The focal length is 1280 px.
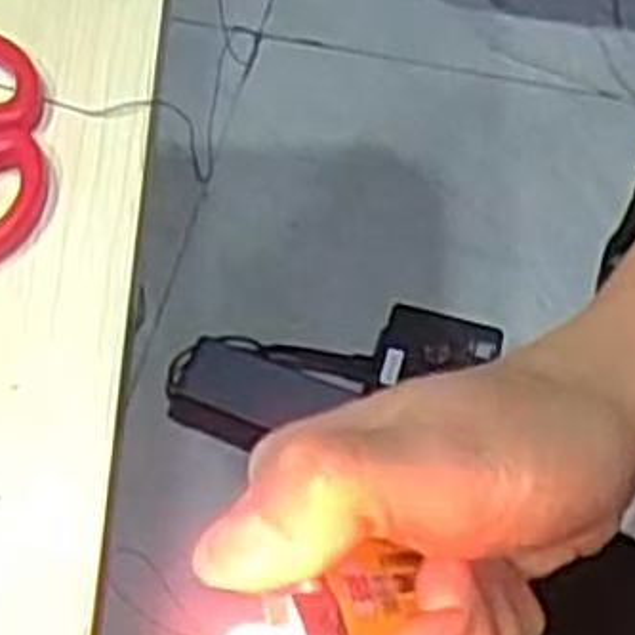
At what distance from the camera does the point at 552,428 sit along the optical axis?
0.249 m

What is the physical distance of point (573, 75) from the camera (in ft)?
3.355

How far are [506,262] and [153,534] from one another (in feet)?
1.075

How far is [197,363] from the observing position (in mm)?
872

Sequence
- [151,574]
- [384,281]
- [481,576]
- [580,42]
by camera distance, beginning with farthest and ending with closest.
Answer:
[580,42]
[384,281]
[151,574]
[481,576]

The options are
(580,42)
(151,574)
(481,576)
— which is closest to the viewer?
(481,576)

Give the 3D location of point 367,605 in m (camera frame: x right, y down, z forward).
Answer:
(0.009, 0.054, 0.241)

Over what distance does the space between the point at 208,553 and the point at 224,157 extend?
2.545ft

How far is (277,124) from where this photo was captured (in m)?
0.999

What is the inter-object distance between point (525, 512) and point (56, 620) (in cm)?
14.6

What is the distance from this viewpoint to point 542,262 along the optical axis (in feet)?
3.125

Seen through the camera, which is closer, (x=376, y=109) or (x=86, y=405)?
(x=86, y=405)

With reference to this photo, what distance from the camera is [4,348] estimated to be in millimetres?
362

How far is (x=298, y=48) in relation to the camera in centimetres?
103.1

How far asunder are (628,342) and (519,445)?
4.7 centimetres

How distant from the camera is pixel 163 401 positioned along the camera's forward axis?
0.902 metres

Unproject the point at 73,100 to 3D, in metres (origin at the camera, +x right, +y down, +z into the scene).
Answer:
(-0.077, -0.069, 0.399)

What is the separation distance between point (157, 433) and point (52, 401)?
1.784 ft

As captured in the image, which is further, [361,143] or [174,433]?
[361,143]

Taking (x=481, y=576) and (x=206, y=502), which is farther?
(x=206, y=502)

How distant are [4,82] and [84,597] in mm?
167

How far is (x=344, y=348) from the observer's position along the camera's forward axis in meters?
0.929

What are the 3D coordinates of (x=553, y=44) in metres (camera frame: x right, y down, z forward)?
(0.190, -0.219, 1.035)
